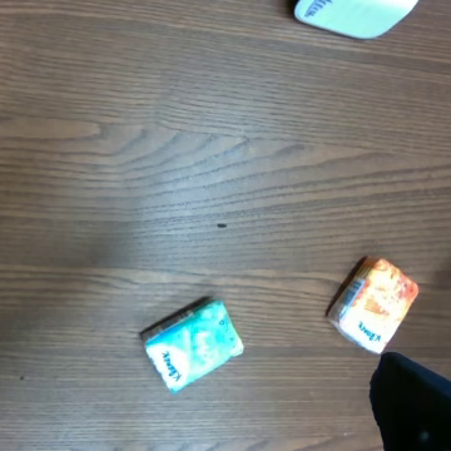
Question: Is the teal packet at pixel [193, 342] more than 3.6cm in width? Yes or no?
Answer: yes

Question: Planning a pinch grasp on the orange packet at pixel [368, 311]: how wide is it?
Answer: 5.6cm

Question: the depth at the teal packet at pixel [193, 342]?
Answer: 34.1cm

